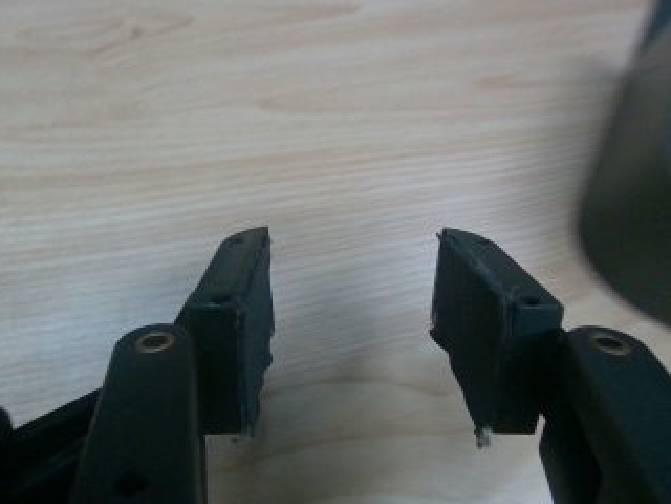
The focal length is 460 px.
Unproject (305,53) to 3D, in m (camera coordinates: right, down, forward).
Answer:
(-0.012, -0.078, 0.178)

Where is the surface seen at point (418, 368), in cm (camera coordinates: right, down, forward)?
(2.2, 3.1, 12.3)

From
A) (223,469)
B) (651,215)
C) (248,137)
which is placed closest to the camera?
(223,469)

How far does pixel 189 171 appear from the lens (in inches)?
5.56

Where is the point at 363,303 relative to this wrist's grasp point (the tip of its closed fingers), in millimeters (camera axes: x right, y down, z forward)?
(4, 7, 16)

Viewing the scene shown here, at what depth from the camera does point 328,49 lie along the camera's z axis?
7.15 inches

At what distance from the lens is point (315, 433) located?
11.0 cm

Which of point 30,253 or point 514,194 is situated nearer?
point 30,253

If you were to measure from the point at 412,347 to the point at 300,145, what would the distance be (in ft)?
0.248

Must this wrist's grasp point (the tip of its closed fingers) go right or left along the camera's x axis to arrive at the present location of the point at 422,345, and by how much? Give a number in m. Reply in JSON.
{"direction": "right", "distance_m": 0.020}

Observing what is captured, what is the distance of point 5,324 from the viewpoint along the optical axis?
0.109 m

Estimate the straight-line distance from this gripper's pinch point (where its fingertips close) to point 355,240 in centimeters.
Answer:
2.8

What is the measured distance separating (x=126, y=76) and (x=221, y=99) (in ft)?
0.113

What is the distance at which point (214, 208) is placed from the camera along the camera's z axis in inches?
5.37

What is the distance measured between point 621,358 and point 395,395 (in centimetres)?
6.1

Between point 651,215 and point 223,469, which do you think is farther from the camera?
point 651,215

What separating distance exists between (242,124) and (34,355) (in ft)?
0.306

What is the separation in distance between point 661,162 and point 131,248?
0.146 metres

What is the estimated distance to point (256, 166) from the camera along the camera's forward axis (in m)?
0.147

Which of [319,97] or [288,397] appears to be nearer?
[288,397]

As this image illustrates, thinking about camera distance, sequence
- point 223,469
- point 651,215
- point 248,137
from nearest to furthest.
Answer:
1. point 223,469
2. point 651,215
3. point 248,137

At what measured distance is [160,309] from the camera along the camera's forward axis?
11.8cm

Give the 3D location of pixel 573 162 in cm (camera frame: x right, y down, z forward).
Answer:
(8.8, -3.3, 17.3)

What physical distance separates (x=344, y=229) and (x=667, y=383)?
3.60 inches

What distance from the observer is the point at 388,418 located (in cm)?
11.5

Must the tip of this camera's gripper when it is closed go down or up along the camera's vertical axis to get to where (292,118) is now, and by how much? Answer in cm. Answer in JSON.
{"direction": "up", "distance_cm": 5.4}

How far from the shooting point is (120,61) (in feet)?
0.523
